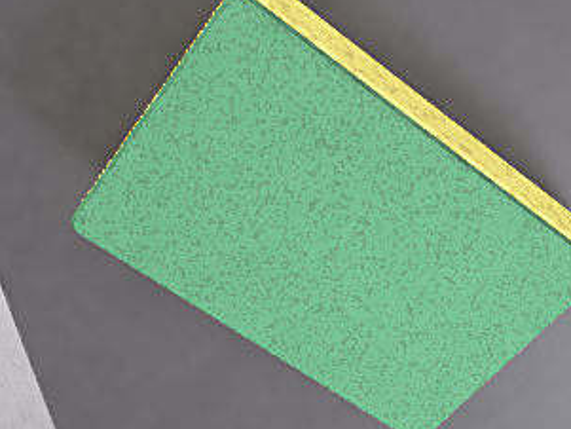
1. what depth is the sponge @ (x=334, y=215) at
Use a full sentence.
In this image, the depth of the sponge @ (x=334, y=215) is roughly 186 mm.
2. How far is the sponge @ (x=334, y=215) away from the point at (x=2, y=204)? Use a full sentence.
The distance separating the sponge @ (x=334, y=215) and the point at (x=2, y=204) is roughly 92 mm.
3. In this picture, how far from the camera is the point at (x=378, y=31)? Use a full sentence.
Along the camera's viewing axis, the point at (x=378, y=31) is 194 mm out.
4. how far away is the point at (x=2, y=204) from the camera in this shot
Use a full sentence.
The point at (x=2, y=204) sits 225 mm from the camera.
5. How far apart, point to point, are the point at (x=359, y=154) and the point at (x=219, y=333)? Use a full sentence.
The distance from the point at (x=359, y=154) to the point at (x=219, y=333) is 82 mm.
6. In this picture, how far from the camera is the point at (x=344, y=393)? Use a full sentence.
From where the picture was taken, the point at (x=344, y=393) is about 209 mm away.
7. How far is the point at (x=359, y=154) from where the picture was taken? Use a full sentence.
The point at (x=359, y=154) appears at a camera distance of 179 mm.
